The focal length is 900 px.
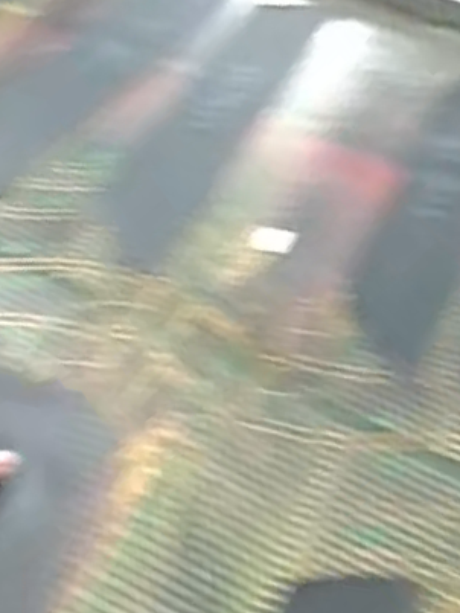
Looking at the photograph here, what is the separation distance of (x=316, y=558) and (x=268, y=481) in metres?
0.074

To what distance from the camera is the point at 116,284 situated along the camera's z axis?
2.888 feet

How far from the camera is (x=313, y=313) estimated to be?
0.886 metres

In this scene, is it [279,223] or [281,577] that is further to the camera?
[279,223]

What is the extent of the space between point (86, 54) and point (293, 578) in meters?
0.651

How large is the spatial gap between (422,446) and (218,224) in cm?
30.0

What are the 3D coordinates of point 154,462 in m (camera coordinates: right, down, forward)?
(-0.065, 0.133, 0.774)

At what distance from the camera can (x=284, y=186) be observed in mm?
988

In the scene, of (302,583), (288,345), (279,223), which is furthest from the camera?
(279,223)

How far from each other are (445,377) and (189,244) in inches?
10.94

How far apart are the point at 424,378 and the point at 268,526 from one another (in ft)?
0.698

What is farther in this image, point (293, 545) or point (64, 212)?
point (64, 212)

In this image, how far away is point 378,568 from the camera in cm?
74.9

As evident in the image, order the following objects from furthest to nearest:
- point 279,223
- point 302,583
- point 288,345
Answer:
point 279,223
point 288,345
point 302,583

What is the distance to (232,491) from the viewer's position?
0.769m

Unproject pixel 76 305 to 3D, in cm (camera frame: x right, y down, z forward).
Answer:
(-14.7, -0.1, 86.0)

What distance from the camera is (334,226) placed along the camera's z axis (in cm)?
96.5

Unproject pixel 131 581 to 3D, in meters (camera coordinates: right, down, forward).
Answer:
(-0.078, 0.217, 0.718)

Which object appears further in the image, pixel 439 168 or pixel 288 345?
pixel 439 168

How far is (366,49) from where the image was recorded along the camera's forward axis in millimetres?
1136

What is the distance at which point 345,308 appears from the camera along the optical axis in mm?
897

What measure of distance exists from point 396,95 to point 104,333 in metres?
0.498

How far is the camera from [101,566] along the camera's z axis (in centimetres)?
72.0
